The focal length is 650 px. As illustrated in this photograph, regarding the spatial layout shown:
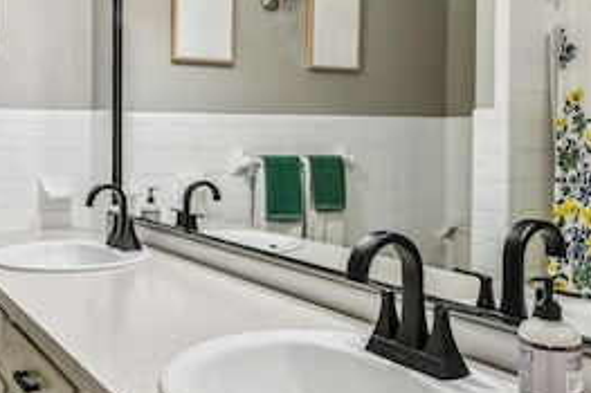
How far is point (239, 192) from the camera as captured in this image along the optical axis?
1.73 metres

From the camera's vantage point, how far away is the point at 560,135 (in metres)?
1.02

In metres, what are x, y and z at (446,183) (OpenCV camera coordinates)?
(0.25, -0.03, 1.20)

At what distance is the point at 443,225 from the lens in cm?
121

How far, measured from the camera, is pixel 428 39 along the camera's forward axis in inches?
47.2

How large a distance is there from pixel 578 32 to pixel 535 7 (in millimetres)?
85

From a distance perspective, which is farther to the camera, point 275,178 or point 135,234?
point 135,234

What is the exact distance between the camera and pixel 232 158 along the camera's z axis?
1.76 m

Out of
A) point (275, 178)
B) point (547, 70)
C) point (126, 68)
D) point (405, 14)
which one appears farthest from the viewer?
point (126, 68)

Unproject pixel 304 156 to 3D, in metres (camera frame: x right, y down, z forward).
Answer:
(0.01, -0.10, 1.50)

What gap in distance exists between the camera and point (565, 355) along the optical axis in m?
0.86

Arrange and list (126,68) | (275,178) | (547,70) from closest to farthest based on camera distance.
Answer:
1. (547,70)
2. (275,178)
3. (126,68)

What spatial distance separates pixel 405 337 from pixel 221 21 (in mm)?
1084

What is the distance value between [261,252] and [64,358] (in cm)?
66

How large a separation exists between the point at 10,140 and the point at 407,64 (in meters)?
1.63

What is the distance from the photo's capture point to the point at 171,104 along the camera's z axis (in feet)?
6.63

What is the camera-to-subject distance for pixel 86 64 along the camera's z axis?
2447 mm

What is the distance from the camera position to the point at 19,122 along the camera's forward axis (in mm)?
2284

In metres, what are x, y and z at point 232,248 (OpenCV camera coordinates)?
(-0.17, 0.13, 1.71)

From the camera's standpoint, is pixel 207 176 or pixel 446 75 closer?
pixel 446 75

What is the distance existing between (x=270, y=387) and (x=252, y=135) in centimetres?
75

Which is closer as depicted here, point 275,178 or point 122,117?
point 275,178

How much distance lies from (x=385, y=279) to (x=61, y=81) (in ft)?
5.40
